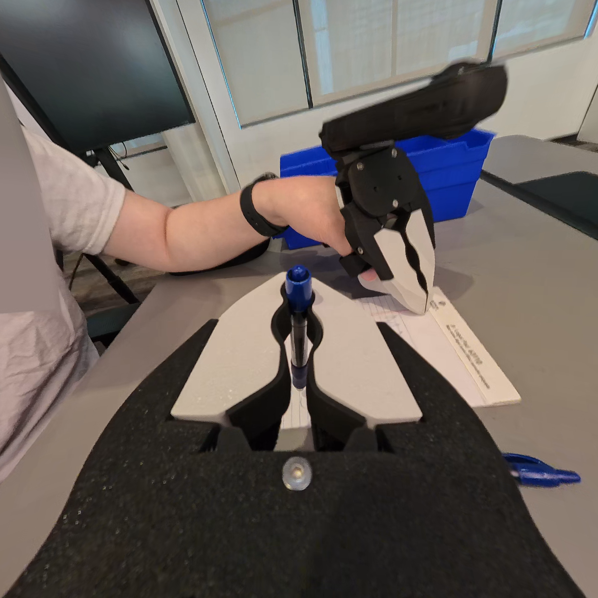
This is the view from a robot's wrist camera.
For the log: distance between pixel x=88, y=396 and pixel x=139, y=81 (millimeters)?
Looks like 1588 mm.

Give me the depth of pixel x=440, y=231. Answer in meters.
Looks like 0.351 m.

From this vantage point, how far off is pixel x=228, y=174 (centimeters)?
It's about 242.7 cm away.

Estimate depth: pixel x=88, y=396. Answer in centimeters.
Maybe 26.2 cm.

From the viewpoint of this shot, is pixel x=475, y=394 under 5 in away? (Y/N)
N

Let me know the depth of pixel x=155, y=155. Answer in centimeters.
251.8 cm from the camera.

